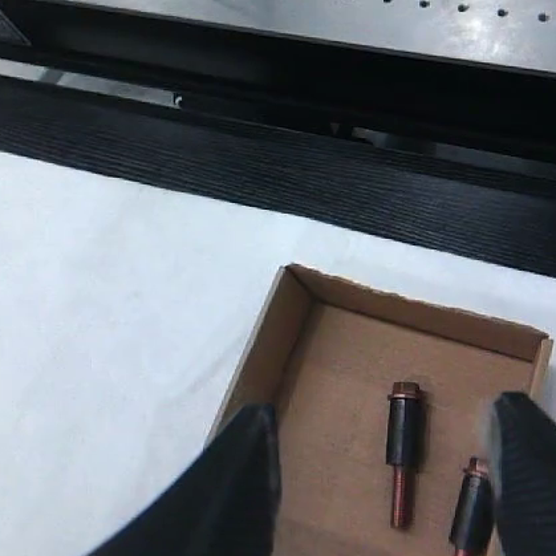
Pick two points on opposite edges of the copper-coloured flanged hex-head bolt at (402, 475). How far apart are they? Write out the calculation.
Real span ≈ 7.4 cm
Edges: (399, 528), (408, 383)
Span in pixels = √((408 − 399)² + (528 − 383)²) = 145 px
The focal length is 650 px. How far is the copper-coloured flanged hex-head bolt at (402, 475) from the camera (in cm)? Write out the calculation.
Distance from the camera = focal length × real span ÷ span in pixels = 650 × 7.4 ÷ 145 = 33.2 cm
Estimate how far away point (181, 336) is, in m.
0.406
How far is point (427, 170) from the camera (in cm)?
42.8
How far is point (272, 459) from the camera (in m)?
0.092
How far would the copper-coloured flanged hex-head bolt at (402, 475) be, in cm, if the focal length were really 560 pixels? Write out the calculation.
Distance from the camera = focal length × real span ÷ span in pixels = 560 × 7.4 ÷ 145 = 28.6 cm
